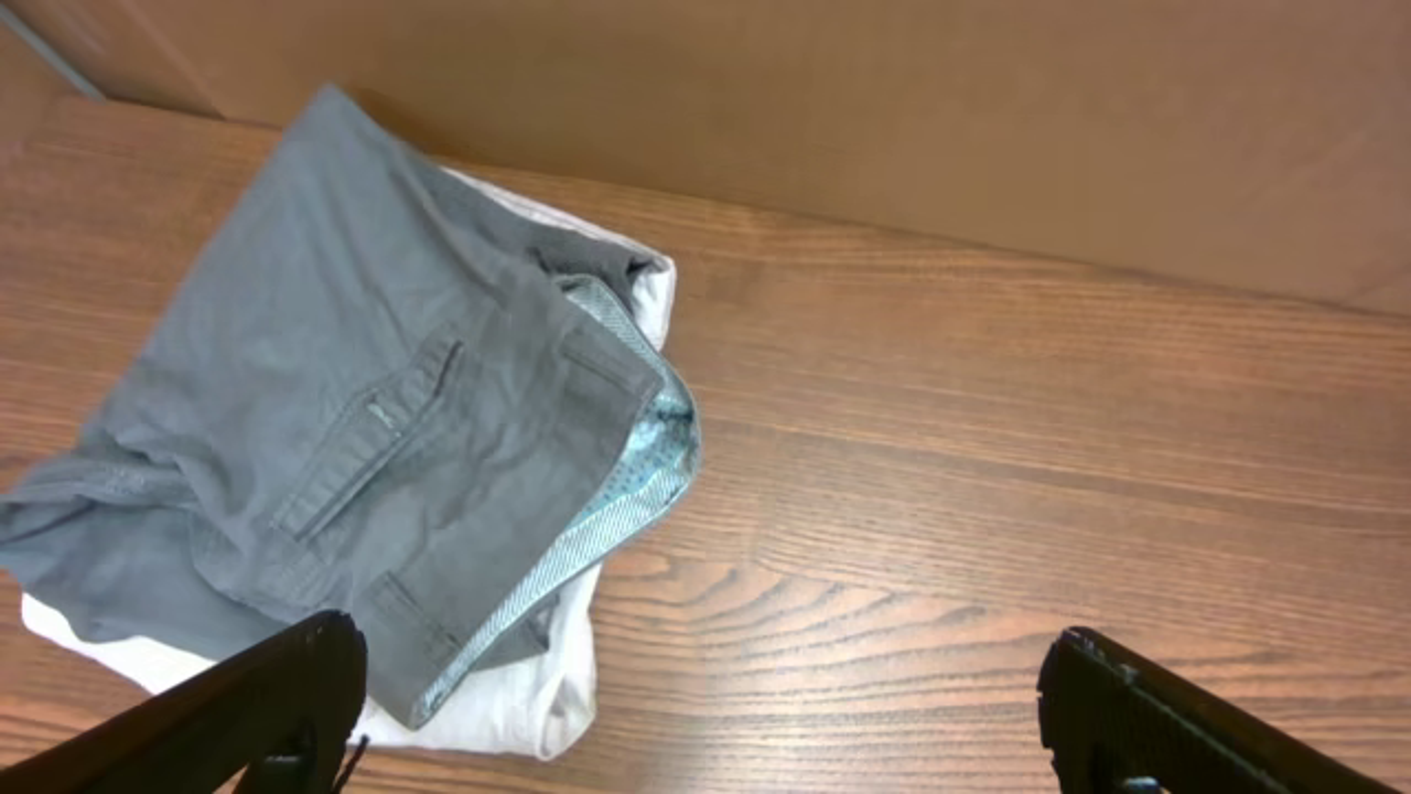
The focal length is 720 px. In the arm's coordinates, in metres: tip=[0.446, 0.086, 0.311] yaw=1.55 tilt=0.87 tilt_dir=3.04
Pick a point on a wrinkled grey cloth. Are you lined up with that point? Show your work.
Wrinkled grey cloth: pixel (389, 433)
Where the gripper would land if lowered vertically: (646, 692)
Offset right in the image ≈ -0.129 m
Offset up in the image ≈ 0.110 m
Image right, in the arm's axes = (cos(yaw), sin(yaw)) = (cos(1.55), sin(1.55)) = (0.021, 1.000)
Image up, in the arm's axes = (-sin(yaw), cos(yaw)) = (-1.000, 0.021)
Move = offset right × image right + offset up × image up = -0.129 × (0.021, 1.000) + 0.110 × (-1.000, 0.021) = (-0.113, -0.127) m
Target = tip + move = (0.446, 0.086) + (-0.113, -0.127) = (0.333, -0.041) m
Length of the move = √((-0.113)² + (-0.127)²) = 0.170 m
Lined up (within 0.02 m)? 0.170 ≥ 0.02, so no
